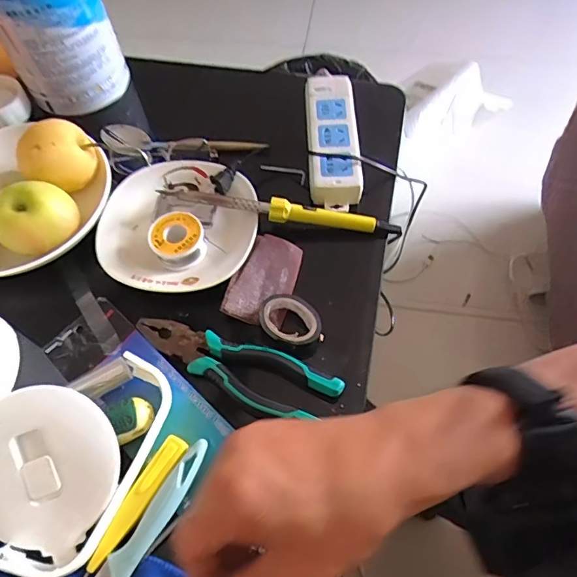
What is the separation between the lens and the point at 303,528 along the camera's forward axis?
211mm

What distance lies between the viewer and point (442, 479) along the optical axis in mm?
218

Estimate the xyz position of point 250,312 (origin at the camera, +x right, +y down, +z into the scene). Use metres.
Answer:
(-0.036, 0.023, 0.450)

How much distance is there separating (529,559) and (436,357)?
0.686 m

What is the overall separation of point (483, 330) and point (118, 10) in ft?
4.798

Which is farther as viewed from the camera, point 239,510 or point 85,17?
point 85,17

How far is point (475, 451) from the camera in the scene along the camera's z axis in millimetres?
220

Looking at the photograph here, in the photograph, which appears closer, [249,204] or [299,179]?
[249,204]

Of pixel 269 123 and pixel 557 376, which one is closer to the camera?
pixel 557 376

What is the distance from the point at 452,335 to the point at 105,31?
2.440 ft

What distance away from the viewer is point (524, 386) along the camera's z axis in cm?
24.4

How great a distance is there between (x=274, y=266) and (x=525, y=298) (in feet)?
2.123

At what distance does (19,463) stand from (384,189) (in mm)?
433

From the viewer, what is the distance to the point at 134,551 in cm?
34.9

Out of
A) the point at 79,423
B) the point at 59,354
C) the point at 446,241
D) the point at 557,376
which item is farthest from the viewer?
the point at 446,241

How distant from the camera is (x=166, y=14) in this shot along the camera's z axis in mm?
1468

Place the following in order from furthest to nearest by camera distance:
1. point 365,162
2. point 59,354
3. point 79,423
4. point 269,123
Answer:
point 269,123, point 365,162, point 59,354, point 79,423

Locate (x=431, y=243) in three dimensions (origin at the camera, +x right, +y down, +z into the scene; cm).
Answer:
(29.9, -9.5, 98.1)

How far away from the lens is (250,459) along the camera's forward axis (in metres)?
0.227

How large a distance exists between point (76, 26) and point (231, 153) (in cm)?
20.8

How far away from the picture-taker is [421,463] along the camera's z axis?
22.0cm

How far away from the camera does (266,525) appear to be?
21.3cm

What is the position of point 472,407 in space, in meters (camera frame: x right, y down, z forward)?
(0.092, 0.060, 0.236)
